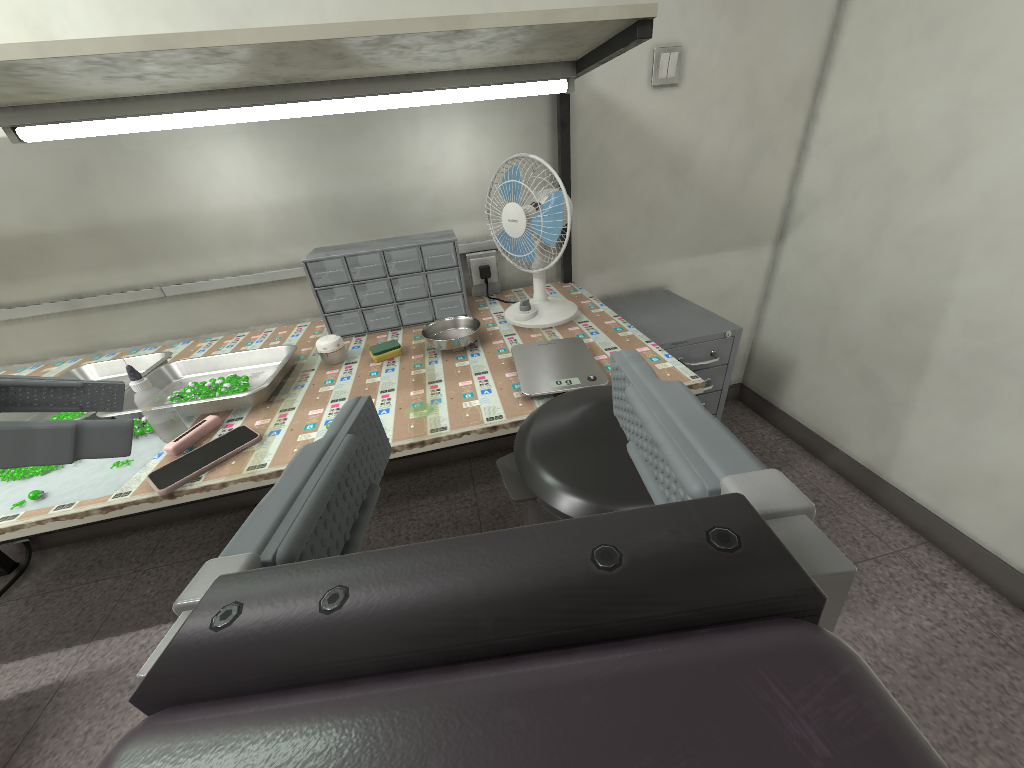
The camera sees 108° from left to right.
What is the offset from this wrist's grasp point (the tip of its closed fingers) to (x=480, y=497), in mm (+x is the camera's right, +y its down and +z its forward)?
(-116, 433, 1302)

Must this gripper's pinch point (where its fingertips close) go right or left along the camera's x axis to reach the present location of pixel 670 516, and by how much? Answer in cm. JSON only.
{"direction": "right", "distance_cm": 3.3}

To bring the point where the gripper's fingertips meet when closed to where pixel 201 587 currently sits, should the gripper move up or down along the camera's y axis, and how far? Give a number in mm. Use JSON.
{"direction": "down", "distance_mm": 33}

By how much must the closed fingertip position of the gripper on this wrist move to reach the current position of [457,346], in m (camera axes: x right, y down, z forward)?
(-0.125, -0.099, 0.755)

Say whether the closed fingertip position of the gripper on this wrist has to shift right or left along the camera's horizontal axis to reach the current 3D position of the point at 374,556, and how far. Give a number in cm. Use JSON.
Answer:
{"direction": "left", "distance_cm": 1.7}

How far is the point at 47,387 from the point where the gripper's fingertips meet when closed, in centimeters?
42.2

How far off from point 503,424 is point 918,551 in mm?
1378

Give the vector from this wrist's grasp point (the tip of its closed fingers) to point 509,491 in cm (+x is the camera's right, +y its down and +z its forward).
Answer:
(0.4, 10.9, 25.4)

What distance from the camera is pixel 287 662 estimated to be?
0.170 feet

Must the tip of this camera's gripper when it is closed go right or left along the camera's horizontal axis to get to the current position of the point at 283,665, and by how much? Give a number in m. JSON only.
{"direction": "left", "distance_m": 0.025}

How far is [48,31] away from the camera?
81.9cm

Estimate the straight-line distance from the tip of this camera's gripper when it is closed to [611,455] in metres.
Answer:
0.276

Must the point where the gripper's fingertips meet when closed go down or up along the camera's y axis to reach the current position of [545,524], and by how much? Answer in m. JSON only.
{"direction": "down", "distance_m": 0.016}

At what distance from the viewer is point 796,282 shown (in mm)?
1413

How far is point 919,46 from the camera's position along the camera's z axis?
95.7cm

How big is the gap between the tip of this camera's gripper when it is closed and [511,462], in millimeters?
304

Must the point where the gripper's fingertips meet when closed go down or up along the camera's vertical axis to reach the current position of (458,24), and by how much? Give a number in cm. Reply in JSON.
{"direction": "up", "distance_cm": 57.3}

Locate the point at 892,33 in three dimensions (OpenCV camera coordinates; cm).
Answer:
(102.0, -93.9, 100.4)

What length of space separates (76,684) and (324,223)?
1451mm

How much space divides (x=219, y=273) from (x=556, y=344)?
3.387 feet
